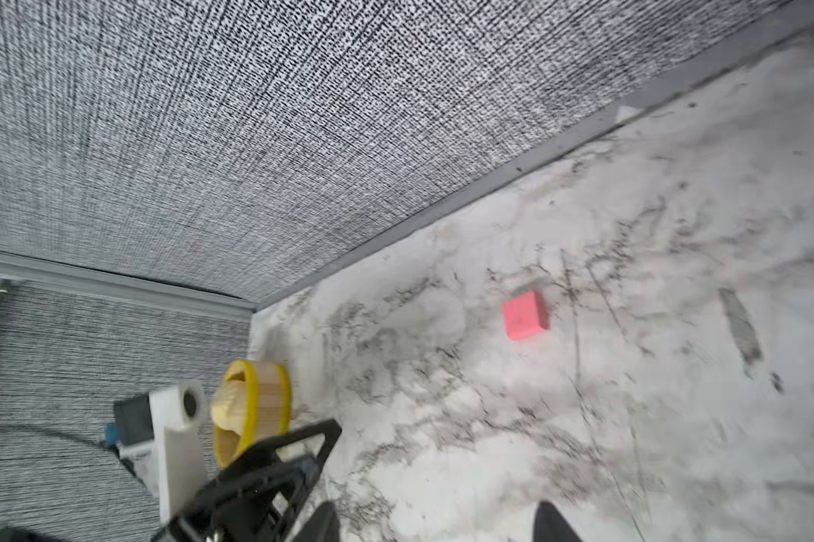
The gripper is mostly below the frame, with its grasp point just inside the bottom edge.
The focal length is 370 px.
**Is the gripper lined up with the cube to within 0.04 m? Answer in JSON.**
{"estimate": false}

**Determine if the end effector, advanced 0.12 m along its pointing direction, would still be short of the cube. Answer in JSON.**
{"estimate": true}

